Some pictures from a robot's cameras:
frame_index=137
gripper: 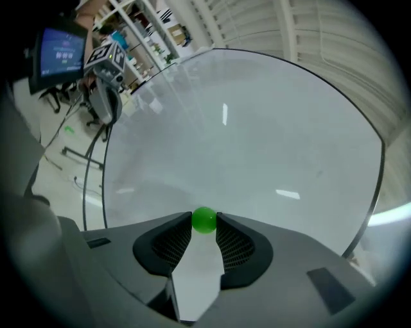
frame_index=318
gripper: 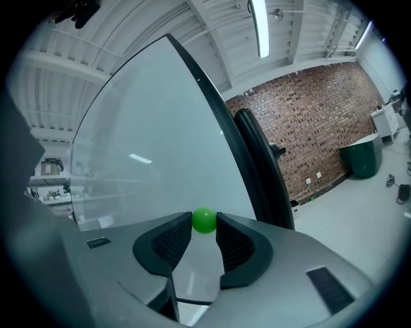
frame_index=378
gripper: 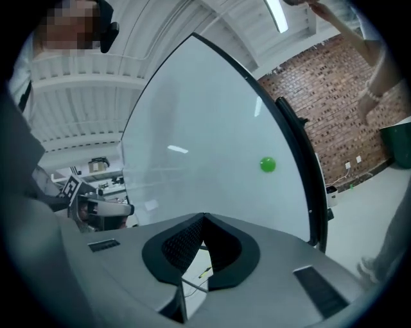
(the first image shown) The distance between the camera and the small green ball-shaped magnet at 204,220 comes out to 9.9 centimeters.
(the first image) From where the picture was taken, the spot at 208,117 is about 20.6 centimeters away.
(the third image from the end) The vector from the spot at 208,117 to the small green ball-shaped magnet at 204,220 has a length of 19.9 centimeters.
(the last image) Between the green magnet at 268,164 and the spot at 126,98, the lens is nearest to the green magnet at 268,164.
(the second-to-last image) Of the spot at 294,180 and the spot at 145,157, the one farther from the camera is the spot at 294,180.
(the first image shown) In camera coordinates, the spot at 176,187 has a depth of 16.8 centimeters.
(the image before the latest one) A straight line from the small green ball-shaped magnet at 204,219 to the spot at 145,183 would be 10.4 centimeters long.
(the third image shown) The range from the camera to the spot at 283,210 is 15.4 centimeters.
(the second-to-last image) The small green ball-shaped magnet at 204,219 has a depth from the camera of 9.9 centimeters.
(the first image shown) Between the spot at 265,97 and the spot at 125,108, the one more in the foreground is the spot at 265,97.
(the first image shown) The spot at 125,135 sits 32.7 centimeters from the camera.
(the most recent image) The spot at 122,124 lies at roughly 188.8 centimeters from the camera.
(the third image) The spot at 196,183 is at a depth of 28.5 centimeters.
